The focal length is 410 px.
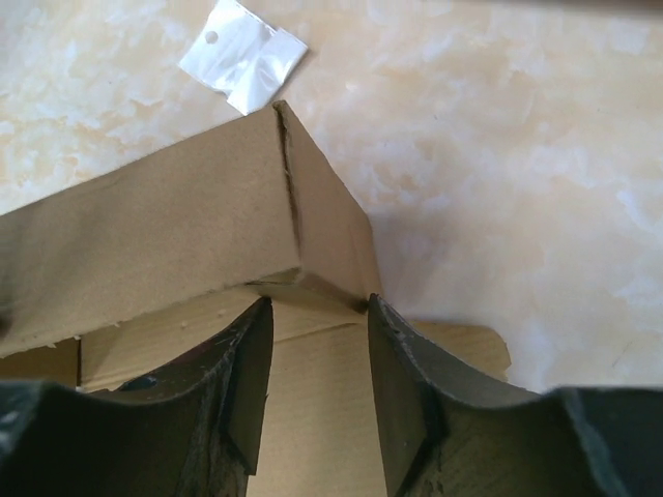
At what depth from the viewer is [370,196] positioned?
196mm

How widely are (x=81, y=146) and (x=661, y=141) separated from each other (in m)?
0.318

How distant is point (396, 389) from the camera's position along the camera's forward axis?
0.088 m

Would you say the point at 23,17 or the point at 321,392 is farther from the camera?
the point at 23,17

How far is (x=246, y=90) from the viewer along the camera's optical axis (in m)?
0.226

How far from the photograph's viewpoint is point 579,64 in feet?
0.587

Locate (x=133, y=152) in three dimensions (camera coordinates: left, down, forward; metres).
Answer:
(0.123, -0.062, 0.250)

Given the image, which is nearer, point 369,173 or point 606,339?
point 606,339

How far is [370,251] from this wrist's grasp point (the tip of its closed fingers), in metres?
0.043

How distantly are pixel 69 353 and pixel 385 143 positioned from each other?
20.1 centimetres

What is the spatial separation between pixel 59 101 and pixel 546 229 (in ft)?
1.045

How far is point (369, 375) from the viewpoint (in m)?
0.178

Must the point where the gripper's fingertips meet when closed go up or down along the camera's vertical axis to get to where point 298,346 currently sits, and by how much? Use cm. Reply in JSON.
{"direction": "down", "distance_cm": 2.4}

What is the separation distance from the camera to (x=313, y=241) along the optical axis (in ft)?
0.365

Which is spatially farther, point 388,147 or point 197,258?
point 388,147

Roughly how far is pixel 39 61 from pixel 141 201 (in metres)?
0.270

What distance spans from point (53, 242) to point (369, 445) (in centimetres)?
14.3

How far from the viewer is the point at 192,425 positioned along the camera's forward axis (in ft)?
0.179

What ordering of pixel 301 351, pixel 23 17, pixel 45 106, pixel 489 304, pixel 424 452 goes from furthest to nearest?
1. pixel 23 17
2. pixel 45 106
3. pixel 301 351
4. pixel 489 304
5. pixel 424 452

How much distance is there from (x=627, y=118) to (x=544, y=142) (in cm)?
3.3

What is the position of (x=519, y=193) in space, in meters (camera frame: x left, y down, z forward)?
(-0.082, -0.026, 0.175)

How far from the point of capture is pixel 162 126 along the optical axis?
9.75 inches

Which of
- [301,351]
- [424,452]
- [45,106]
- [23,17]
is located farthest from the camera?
[23,17]

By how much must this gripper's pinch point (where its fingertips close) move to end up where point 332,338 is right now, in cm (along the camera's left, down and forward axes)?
(-0.4, 1.9, 3.8)

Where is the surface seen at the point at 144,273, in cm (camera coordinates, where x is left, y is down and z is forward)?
(5.4, 0.6, 11.6)

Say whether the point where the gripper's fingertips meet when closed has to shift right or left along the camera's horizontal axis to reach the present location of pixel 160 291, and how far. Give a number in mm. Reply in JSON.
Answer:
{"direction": "left", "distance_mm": 44}

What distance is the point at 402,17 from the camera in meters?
0.212
